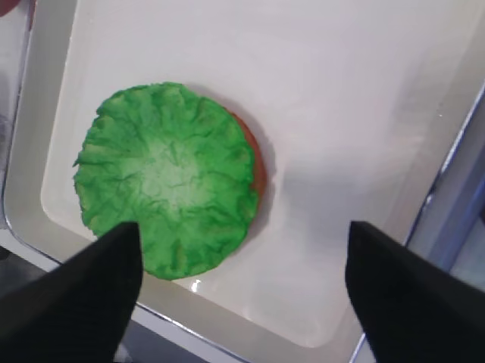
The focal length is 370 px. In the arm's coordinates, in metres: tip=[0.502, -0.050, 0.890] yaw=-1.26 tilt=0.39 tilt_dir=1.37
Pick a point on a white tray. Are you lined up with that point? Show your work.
White tray: at (339, 85)
Where the gripper would land: (302, 181)
Gap right in the picture ≈ 0.018 m
Gap up in the picture ≈ 0.056 m
Picture right, in the arm's axes = (cos(yaw), sin(yaw)) = (cos(-1.26), sin(-1.26)) = (0.306, -0.952)
Picture up, in the arm's axes = (-sin(yaw), cos(yaw)) = (0.952, 0.306)
Move = gap right × picture right + gap up × picture up = 0.018 × (0.306, -0.952) + 0.056 × (0.952, 0.306) = (0.059, 0.000) m
Goal = tip + move = (0.502, -0.050) + (0.059, 0.000) = (0.561, -0.050) m
Distance to move = √(0.059² + 0.000²) = 0.059 m
Lined up (within 0.02 m)? 0.059 ≥ 0.02, so no
